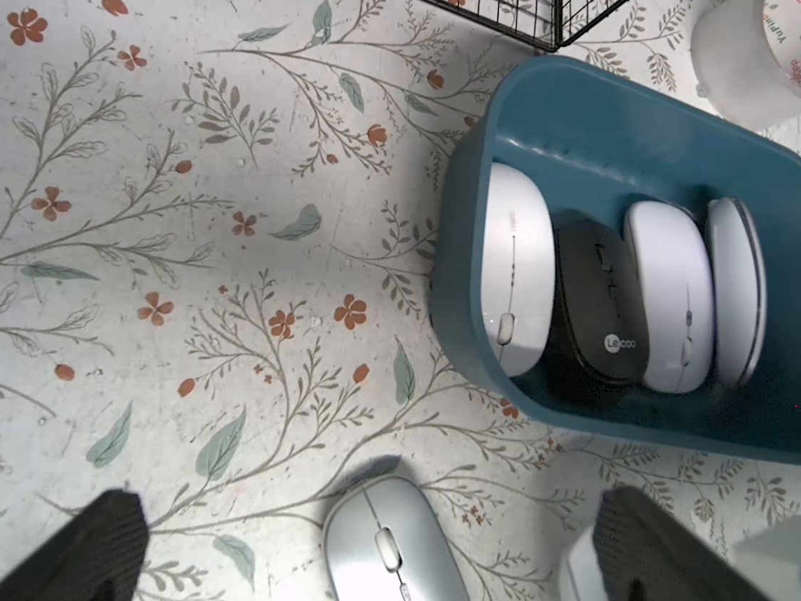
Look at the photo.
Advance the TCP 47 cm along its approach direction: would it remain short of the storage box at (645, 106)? No
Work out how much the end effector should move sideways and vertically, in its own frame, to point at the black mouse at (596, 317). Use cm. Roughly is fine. Right: 13 cm, down: 6 cm
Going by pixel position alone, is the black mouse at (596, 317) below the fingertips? No
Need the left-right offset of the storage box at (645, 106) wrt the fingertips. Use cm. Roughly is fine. Right: 15 cm
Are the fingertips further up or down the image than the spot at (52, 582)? Up
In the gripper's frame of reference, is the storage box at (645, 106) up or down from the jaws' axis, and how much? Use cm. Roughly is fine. Up: 3 cm
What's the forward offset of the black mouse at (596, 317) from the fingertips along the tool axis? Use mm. Roughly 150 mm
